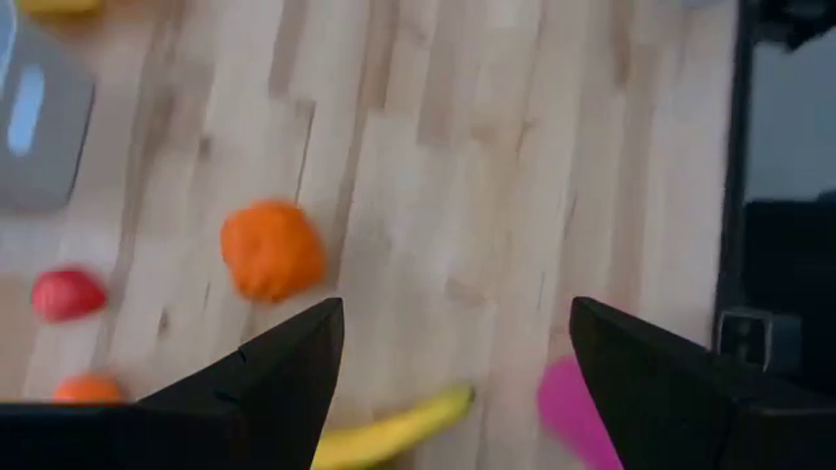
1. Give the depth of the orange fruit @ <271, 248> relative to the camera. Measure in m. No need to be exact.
Somewhere near 0.28 meters.
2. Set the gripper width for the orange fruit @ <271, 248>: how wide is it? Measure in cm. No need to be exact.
The orange fruit @ <271, 248>: about 6 centimeters.
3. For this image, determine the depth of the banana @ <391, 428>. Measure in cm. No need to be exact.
I'd estimate 30 centimeters.
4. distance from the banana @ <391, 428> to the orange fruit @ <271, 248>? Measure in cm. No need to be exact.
I'd say 15 centimeters.
